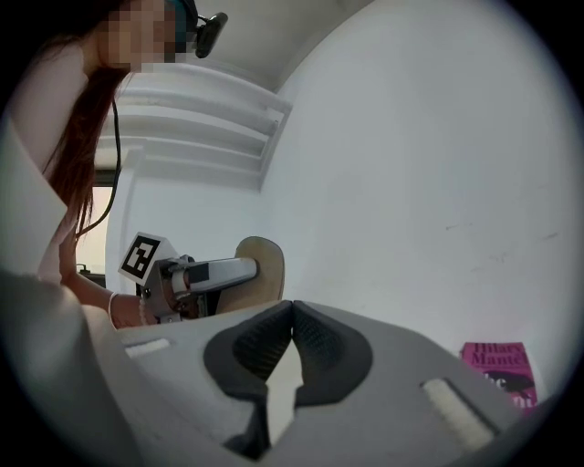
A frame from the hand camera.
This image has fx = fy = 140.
Question: Let me know the depth of point 205,285. Answer in cm. Just the number.
Answer: 12.5

Question: please estimate depth for point 221,236
Answer in cm. Just the number.
Answer: 90.0

Question: Identify the one closer to the camera: point 232,209 or point 185,292.
Answer: point 185,292

Question: Estimate the camera's range to point 287,114. Answer in cm. Just the number.
Answer: 80.1

Question: From where this photo was taken, how far away is point 321,347 (cm)? Just the number.
Answer: 6.8

Question: What's the z-distance of point 313,145 from the camera (cm)? Just the number.
Answer: 61.0

